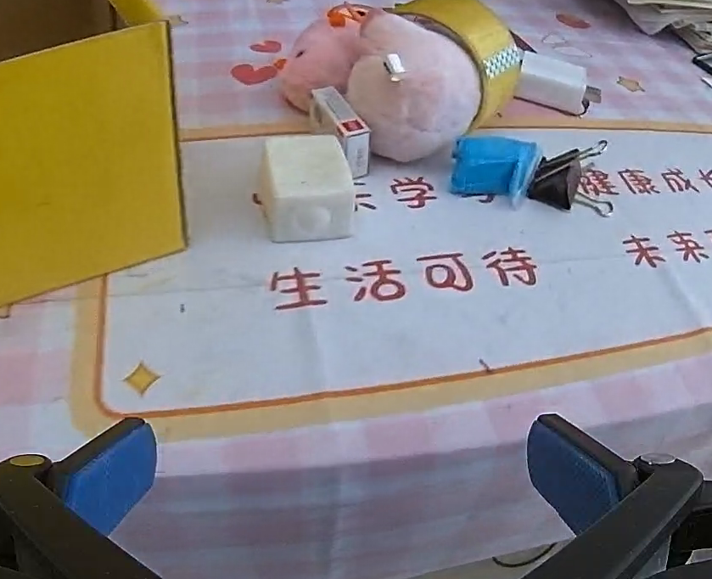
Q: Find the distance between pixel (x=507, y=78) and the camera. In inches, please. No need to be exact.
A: 14
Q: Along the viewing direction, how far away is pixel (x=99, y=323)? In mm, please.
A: 263
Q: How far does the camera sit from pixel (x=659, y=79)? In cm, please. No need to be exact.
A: 52
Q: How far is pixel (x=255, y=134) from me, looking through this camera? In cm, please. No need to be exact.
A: 38
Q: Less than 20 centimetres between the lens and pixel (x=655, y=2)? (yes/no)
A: no
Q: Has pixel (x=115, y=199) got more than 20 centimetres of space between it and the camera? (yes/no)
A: yes
